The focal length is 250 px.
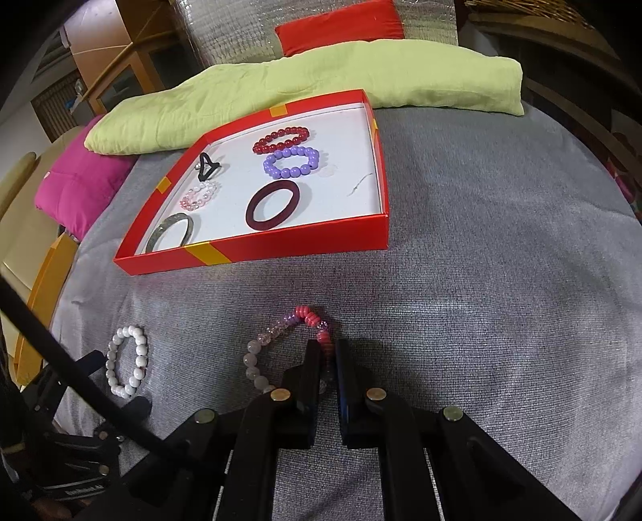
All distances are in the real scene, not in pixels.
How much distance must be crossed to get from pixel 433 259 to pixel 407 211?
0.045 m

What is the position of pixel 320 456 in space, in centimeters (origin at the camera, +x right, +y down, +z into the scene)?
(-0.2, 8.4, 9.8)

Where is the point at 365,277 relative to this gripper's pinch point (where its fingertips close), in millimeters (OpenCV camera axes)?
(22, -39, 14)

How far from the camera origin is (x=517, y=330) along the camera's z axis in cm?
10.4

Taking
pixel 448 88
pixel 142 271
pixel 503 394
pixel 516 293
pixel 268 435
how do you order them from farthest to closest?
pixel 448 88 > pixel 142 271 > pixel 516 293 > pixel 503 394 > pixel 268 435

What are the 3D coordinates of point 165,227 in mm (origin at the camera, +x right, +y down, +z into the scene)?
(-172, -59, 220)

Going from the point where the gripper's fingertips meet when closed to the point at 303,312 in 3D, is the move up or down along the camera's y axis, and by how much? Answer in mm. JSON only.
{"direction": "up", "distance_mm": 20}

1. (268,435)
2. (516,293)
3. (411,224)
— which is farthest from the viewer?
(411,224)

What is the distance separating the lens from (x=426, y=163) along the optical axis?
7.56 inches

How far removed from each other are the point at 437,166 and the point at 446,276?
0.395 feet

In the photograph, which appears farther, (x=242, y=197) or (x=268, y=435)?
(x=242, y=197)

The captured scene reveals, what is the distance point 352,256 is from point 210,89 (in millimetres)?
435

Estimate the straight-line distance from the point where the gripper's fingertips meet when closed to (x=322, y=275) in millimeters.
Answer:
46

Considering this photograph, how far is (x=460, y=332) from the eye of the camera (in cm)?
11.3

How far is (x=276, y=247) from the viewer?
153 millimetres

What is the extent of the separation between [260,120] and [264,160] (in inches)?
5.05

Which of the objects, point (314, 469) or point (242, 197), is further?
point (242, 197)

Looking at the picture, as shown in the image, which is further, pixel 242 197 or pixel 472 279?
pixel 242 197

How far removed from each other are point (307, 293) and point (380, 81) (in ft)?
1.049

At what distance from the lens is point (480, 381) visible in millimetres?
97

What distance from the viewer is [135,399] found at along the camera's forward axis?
12.0 cm

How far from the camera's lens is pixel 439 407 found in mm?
97

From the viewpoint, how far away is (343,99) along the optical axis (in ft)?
0.884

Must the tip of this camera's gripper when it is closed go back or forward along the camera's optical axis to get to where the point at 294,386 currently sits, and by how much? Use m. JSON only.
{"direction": "back", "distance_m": 0.045}

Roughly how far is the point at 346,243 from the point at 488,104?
0.348m

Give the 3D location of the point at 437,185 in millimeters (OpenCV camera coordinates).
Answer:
(91, -78, 174)

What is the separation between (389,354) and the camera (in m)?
0.117
